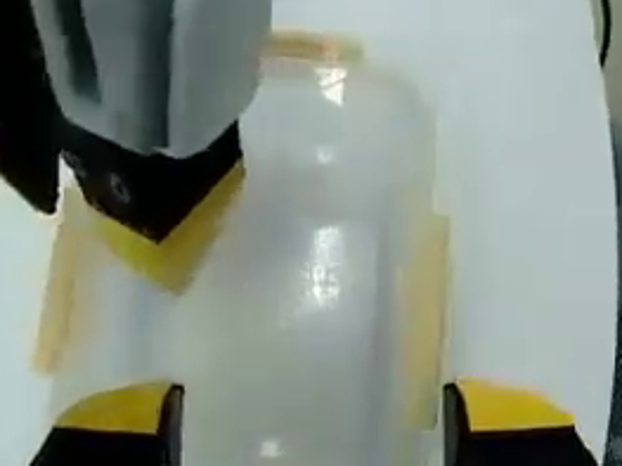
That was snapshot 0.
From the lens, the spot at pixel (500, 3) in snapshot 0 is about 25 cm away.
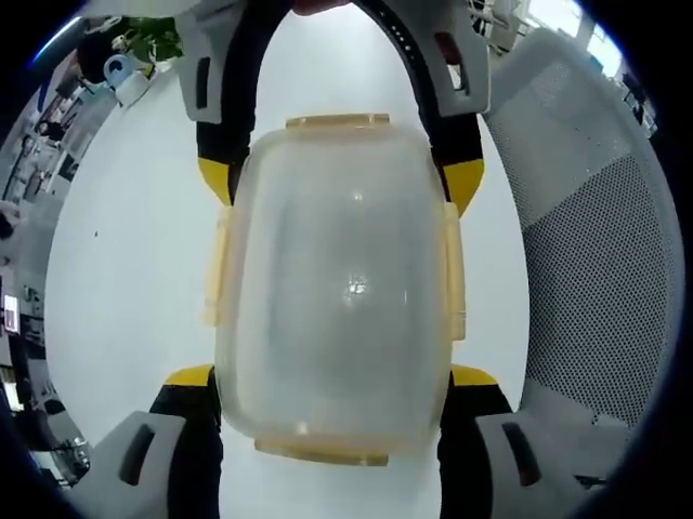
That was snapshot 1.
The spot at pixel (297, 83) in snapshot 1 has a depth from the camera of 23 cm.
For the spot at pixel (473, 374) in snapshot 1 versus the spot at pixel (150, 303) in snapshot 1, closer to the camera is the spot at pixel (473, 374) in snapshot 1.
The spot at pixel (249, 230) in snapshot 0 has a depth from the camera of 22 cm.
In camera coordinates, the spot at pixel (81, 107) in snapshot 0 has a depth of 7 cm.
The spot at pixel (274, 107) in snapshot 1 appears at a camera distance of 22 cm.
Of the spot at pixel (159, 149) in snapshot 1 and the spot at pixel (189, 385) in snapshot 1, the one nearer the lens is the spot at pixel (189, 385) in snapshot 1.
